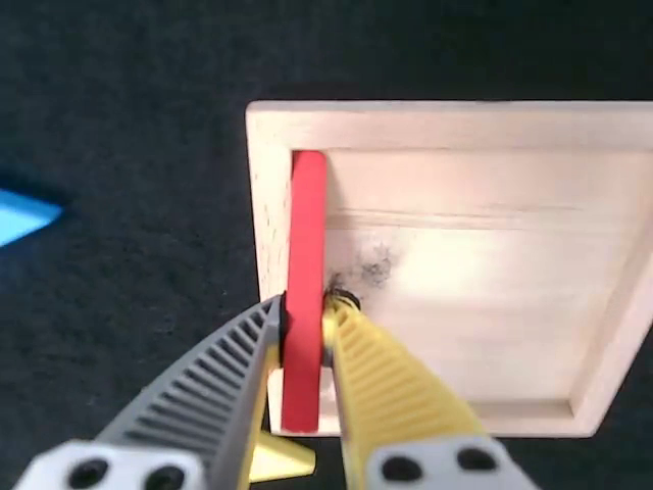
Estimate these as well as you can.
**Which one is farther, camera-wise: the surface at (x=513, y=280) or the surface at (x=368, y=431)?**
the surface at (x=513, y=280)

**Which one is less deep in the scene, the yellow triangle at (x=277, y=460) or the surface at (x=79, y=197)?**
the surface at (x=79, y=197)

**Does the light blue triangle at (x=20, y=214) sit beyond the 87 millimeters mark from the camera?**
yes

**Estimate the real-world distance between the surface at (x=368, y=431) and the surface at (x=513, y=280).**
approximately 84 millimeters

